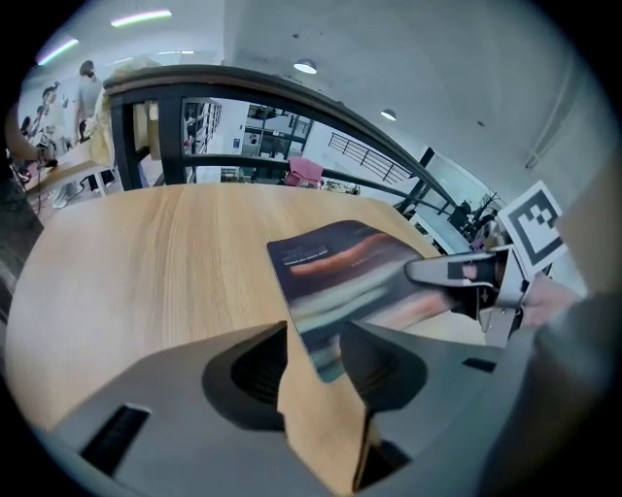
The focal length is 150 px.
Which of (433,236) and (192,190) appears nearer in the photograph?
(192,190)

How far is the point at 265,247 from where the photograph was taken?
0.215 meters

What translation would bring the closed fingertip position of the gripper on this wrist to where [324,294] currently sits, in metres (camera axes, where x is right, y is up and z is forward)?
(0.008, -0.003, 0.067)

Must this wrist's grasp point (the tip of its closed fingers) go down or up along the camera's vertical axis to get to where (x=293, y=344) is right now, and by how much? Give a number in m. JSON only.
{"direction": "down", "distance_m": 0.046}

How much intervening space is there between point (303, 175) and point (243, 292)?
0.434 metres

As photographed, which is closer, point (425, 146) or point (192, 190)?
point (192, 190)

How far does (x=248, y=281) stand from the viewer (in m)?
0.171

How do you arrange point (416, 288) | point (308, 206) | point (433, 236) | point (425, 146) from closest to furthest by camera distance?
point (416, 288), point (308, 206), point (433, 236), point (425, 146)

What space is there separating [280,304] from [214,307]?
7.4cm

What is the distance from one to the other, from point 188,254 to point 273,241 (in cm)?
12.5

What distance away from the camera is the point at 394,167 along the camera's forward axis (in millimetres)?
4861

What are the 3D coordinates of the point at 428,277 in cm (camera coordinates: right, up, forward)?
(13.0, -3.1, 13.5)

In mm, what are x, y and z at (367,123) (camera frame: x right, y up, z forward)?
(206, 457, 415)

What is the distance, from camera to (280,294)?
0.173 meters

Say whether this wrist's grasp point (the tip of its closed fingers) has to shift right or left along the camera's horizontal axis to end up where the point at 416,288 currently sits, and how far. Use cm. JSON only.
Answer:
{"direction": "right", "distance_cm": 11.7}

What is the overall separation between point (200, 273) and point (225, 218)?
4.24 inches

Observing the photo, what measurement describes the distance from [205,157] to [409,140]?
6.691m

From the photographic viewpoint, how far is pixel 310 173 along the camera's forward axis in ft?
1.573

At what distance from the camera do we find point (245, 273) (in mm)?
176

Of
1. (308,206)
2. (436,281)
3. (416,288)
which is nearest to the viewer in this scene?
(436,281)

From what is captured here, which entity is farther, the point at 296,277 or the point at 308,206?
the point at 308,206

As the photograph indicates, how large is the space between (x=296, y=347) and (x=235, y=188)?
32.0 centimetres

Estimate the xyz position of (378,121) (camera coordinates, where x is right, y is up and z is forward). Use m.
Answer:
(2.642, 4.997, 4.340)

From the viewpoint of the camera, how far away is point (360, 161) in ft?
18.958

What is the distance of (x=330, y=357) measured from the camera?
134 mm

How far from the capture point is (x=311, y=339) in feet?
0.468

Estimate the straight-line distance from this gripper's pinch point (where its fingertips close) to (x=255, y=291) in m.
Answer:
0.093
